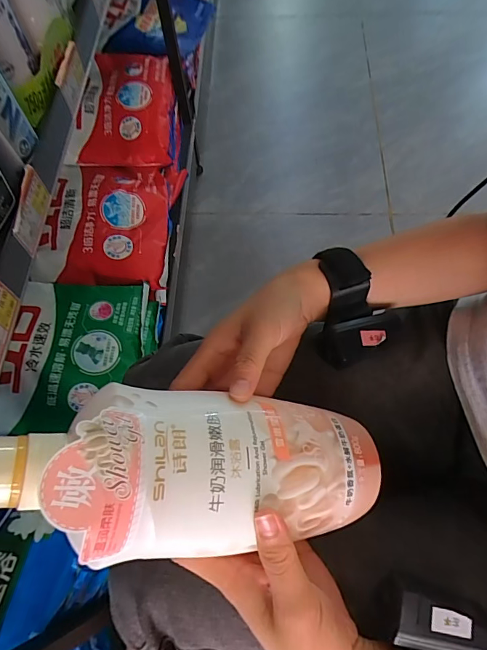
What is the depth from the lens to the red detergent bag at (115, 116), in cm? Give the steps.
Edge pixels: (70, 140), (179, 140)
Physical size across the line of sight ≈ 21.5 cm
Size in the image = 179 - 70 = 109 px
Focal length ≈ 410 px
Distance = focal length · physical size / size in the image = 410 · 21.5 / 109 = 80.9 cm
